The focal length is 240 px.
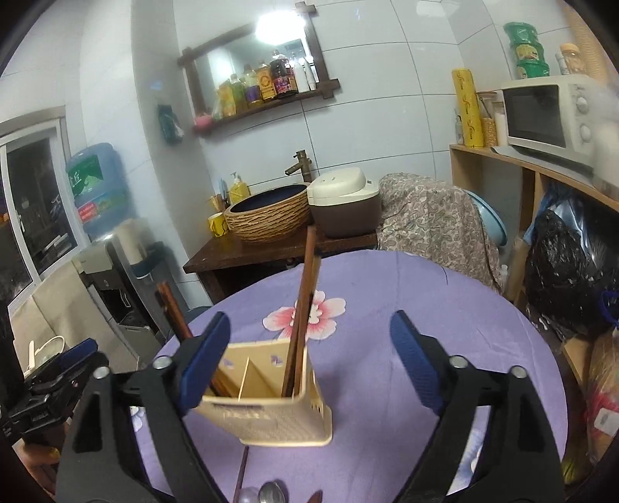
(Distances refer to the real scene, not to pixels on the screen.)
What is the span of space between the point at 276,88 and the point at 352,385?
3.593ft

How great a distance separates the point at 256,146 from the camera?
3.637 ft

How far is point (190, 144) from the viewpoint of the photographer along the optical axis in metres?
1.042

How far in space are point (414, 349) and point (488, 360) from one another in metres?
0.312

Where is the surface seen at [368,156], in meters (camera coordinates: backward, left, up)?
(-1.072, -0.285, 0.456)

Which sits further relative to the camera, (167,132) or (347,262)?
(167,132)

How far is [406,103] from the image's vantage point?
918 mm

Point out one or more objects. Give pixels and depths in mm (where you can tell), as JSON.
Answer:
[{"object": "cream utensil holder", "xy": [270, 398]}, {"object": "purple floral tablecloth", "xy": [387, 293], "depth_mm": 459}]

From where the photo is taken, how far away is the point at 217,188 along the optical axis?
123.2cm

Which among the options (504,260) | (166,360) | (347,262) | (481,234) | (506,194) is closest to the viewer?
(166,360)

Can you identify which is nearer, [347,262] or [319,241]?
[347,262]

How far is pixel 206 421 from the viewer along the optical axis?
28.1 cm

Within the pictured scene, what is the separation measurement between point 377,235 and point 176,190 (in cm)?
87.5

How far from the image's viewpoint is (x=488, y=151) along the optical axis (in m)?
0.658

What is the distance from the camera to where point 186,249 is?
0.972 metres

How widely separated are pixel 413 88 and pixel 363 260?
3.069 ft

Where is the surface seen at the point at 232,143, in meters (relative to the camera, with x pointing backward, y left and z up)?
(-1.112, 0.407, 0.558)

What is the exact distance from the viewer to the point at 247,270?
1.231m
